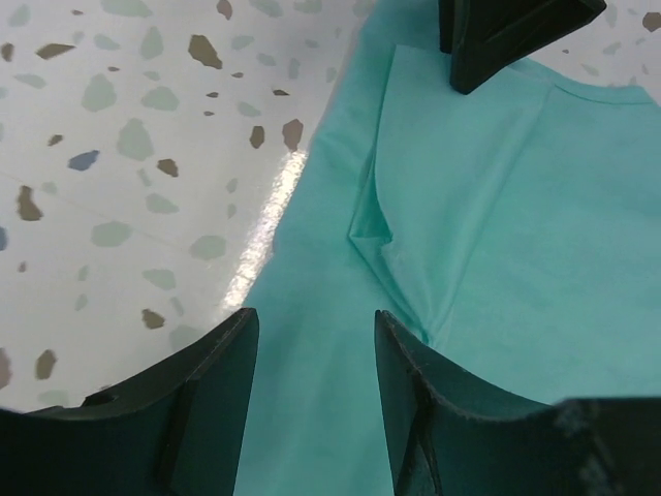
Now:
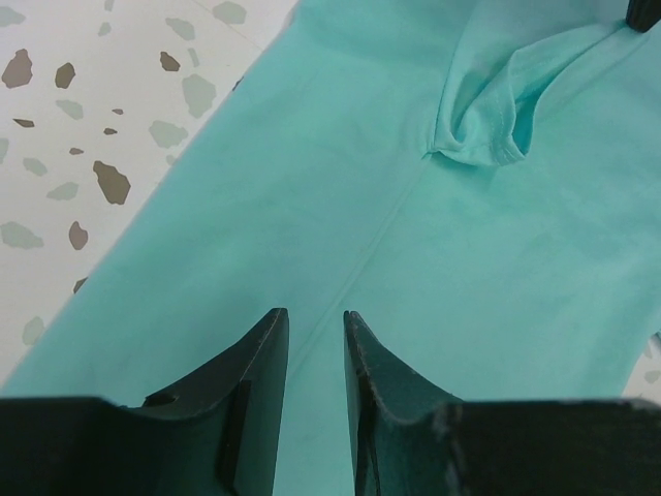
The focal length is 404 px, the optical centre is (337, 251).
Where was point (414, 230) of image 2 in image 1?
hidden
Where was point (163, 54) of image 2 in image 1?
[145, 312]
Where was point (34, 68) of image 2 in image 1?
[13, 366]
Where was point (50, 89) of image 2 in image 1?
[31, 384]
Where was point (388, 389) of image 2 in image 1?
on the gripper
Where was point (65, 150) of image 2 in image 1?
hidden
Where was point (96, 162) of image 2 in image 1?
hidden
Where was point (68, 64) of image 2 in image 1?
[48, 351]
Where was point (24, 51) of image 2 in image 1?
[1, 350]
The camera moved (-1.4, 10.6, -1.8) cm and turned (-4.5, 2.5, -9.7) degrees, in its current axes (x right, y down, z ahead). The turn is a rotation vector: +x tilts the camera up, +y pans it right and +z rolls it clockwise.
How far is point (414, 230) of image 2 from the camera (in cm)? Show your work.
Match in image 1: hidden, so can't triangulate
Depth by eye ~ 25.3 cm
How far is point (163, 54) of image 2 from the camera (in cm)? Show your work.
Match in image 1: (145, 312)
Lens distortion: small
Corrected for the turn = (145, 312) rotated by (4.5, -2.5, 9.7) degrees = (119, 246)
Shift in y = 246 - 54 = 192 px
Pixels from centre = 246 - 251 = -5 px
Depth = (focal length * move down - pixels from centre * move ahead) / shift = (404 * 10.6 - (-5) * (-1.8)) / 192 = (4282.4 - 9) / 192 = 4273.4 / 192 = 22.3 cm
